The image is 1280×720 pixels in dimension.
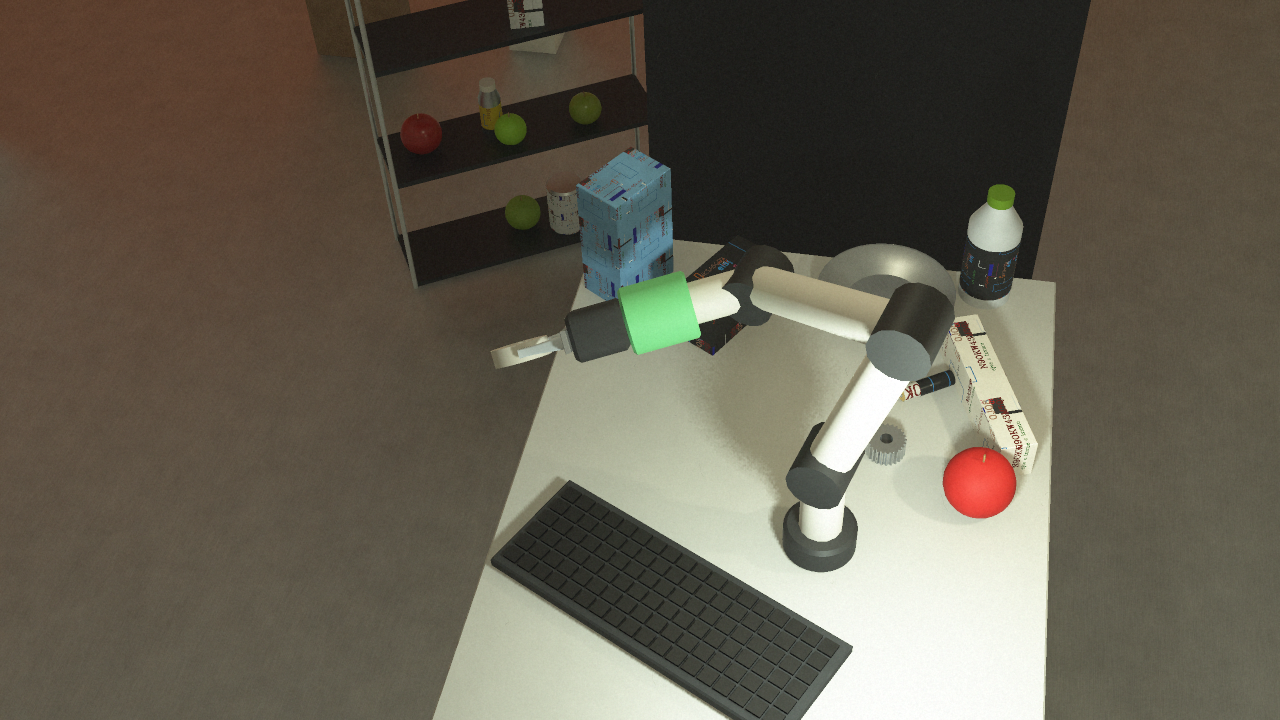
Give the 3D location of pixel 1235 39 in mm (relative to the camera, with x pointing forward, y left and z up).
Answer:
(3371, -1358, 731)

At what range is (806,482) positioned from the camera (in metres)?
1.430

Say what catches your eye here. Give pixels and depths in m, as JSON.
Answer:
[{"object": "keyboard", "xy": [672, 608], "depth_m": 1.477}, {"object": "box", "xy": [625, 223], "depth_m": 1.703}]

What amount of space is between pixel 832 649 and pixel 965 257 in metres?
0.543

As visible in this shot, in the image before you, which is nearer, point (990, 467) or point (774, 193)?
point (990, 467)

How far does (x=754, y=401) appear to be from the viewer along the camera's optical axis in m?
1.685

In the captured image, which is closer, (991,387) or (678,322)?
(678,322)

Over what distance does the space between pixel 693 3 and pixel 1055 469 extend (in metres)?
1.058

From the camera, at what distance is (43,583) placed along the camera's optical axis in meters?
2.454

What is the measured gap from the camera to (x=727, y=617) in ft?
4.826

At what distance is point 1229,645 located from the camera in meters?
2.287

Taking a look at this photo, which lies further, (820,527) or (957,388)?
(957,388)

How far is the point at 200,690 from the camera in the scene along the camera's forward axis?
2302mm

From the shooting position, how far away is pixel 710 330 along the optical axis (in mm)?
1708

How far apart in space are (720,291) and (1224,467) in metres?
1.381

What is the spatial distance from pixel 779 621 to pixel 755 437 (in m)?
0.254

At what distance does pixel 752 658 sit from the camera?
4.705ft

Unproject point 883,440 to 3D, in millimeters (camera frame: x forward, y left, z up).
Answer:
(1627, -268, -89)
